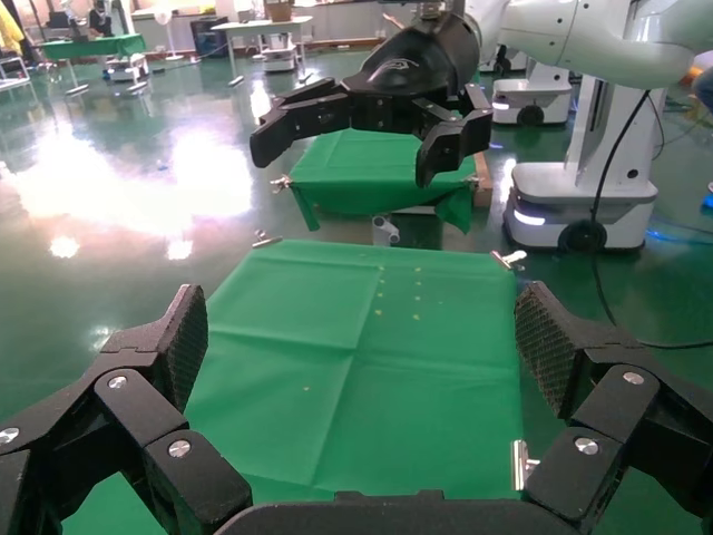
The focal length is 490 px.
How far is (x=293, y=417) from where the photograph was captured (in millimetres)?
684

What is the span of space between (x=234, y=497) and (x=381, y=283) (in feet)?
2.946

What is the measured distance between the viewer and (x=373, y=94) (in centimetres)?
32.5

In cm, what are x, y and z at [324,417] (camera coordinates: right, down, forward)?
(-4.6, 21.4, 68.8)

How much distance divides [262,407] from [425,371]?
26.1cm

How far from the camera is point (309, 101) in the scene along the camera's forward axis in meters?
0.319

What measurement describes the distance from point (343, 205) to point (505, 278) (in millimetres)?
623

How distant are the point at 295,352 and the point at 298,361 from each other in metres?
0.020

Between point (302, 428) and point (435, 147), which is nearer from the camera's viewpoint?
point (435, 147)

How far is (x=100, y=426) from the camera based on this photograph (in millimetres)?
97

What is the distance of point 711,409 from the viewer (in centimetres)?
10.0

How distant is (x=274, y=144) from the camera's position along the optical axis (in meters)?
0.314

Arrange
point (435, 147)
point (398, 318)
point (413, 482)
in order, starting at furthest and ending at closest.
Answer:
point (398, 318)
point (413, 482)
point (435, 147)

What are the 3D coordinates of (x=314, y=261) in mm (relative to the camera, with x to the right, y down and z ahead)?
(-90, -13, 1024)

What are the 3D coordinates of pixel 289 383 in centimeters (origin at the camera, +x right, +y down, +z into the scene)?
(-10.4, 17.8, 73.6)

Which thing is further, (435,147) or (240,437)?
(240,437)

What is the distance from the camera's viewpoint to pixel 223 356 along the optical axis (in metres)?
0.774

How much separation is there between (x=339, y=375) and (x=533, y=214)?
1.513 metres

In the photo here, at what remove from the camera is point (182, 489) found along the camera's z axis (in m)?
0.077

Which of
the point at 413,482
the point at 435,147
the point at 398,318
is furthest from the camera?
the point at 398,318

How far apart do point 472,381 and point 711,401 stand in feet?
2.256

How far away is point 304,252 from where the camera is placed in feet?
3.442

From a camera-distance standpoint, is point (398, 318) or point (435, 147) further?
point (398, 318)
